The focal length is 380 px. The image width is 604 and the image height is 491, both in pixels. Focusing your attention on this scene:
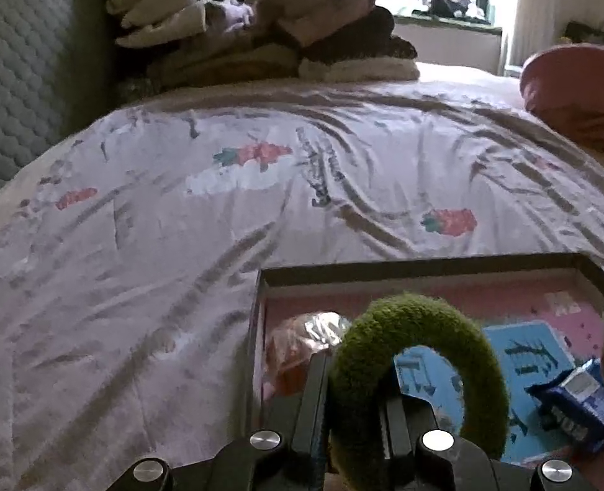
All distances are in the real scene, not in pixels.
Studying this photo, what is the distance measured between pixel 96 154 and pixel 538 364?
0.693 meters

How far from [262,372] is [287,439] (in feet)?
0.544

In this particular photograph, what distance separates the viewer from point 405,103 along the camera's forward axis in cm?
73.7

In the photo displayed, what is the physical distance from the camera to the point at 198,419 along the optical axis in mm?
216

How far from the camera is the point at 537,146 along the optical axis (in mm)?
582

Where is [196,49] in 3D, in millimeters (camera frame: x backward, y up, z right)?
(-1051, 605, -343)

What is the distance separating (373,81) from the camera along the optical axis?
104.3 centimetres

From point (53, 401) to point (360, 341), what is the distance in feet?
0.794

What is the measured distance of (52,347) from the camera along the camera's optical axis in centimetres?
25.8

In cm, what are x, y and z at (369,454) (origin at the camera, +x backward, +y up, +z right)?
(-9.8, -6.0, 1.8)

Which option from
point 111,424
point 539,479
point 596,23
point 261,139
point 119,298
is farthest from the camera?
point 596,23

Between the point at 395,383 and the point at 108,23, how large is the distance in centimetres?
136.6

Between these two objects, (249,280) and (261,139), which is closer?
(249,280)

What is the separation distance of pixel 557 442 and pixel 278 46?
1.211 metres

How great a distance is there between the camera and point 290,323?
0.710 ft

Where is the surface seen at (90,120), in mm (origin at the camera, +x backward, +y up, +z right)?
(-939, 359, -613)

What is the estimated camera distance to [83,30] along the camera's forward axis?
0.873 metres

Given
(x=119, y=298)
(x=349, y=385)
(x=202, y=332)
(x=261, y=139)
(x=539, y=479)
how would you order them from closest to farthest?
(x=539, y=479)
(x=349, y=385)
(x=202, y=332)
(x=119, y=298)
(x=261, y=139)

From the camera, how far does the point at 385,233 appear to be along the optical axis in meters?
0.376

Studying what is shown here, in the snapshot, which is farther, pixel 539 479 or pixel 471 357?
pixel 471 357

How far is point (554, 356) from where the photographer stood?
23.0cm

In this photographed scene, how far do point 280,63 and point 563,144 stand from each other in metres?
0.845

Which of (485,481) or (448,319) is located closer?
(485,481)
